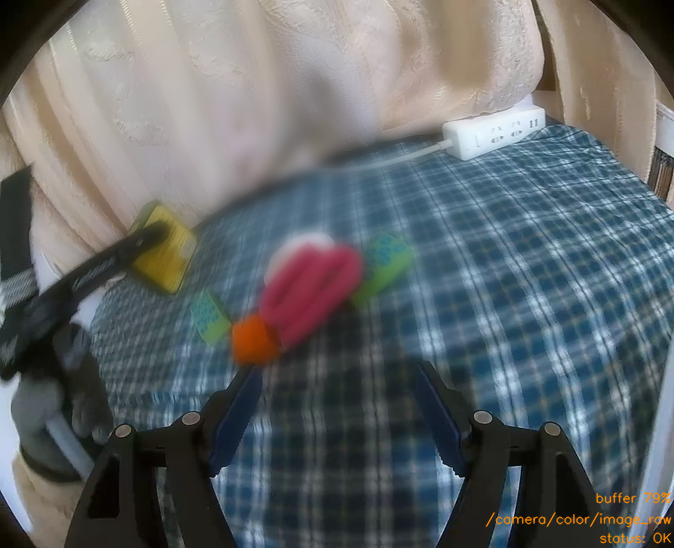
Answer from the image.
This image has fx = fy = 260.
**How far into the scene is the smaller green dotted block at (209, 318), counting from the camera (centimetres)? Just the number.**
22.4

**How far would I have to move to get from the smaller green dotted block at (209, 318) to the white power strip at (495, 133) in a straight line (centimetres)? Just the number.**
38.3

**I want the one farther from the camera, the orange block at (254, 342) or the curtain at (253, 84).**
curtain

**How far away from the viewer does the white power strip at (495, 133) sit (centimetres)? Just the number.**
22.7

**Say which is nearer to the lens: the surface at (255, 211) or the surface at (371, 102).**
surface at (371, 102)

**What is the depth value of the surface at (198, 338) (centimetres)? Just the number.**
23.5

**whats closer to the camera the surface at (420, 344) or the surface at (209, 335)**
surface at (420, 344)

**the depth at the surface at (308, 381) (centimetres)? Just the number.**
16.4

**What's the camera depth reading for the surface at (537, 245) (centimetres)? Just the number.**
15.2

